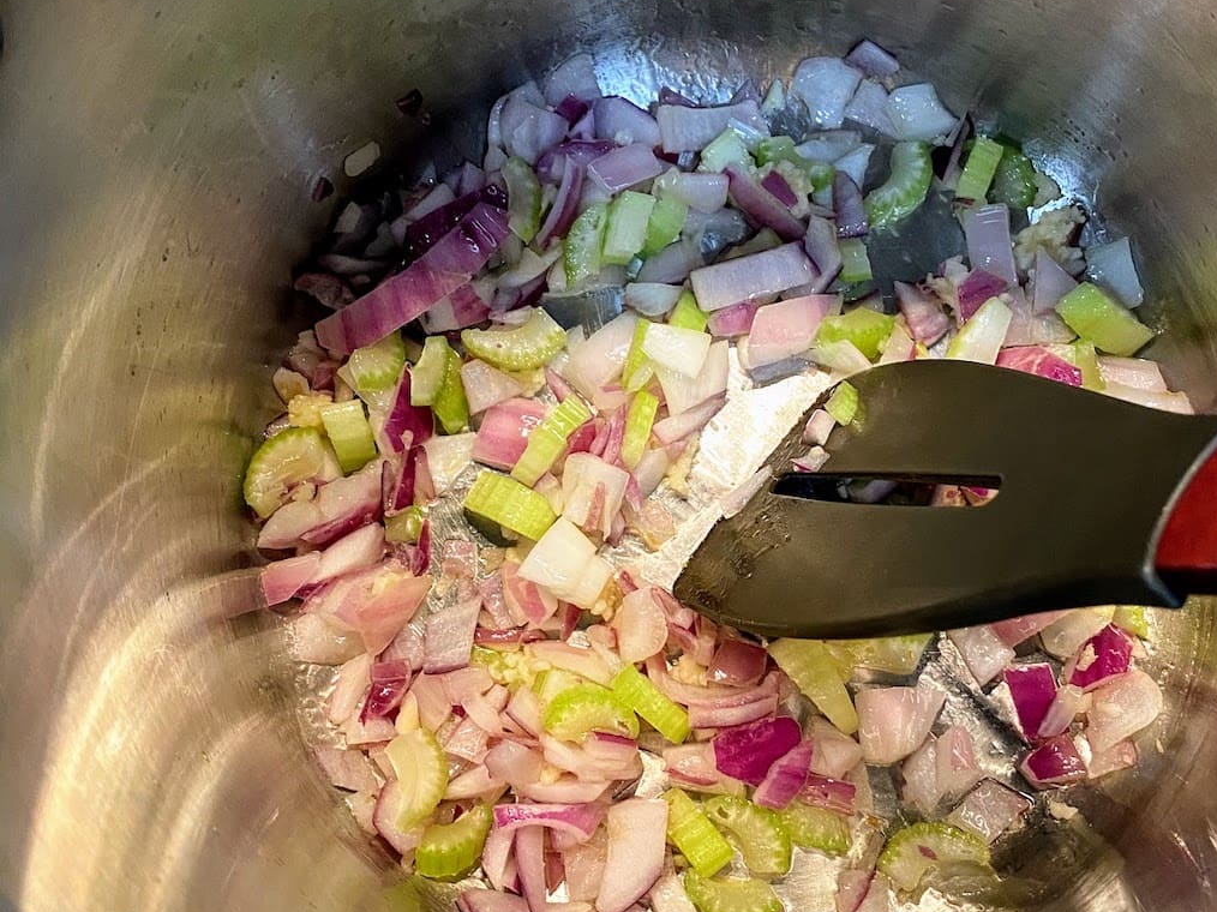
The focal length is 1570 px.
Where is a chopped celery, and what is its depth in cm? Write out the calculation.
Location: (930, 853)
Endpoints: (876, 864), (985, 843)
Apparent size = √((985 - 876)² + (864 - 843)²) = 111 px
True size ≈ 2.5 cm
Distance = focal length × true size / apparent size = 1570 × 2.5 / 111 = 35.4 cm
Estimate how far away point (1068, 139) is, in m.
0.409
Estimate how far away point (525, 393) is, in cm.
39.1
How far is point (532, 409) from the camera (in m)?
0.383
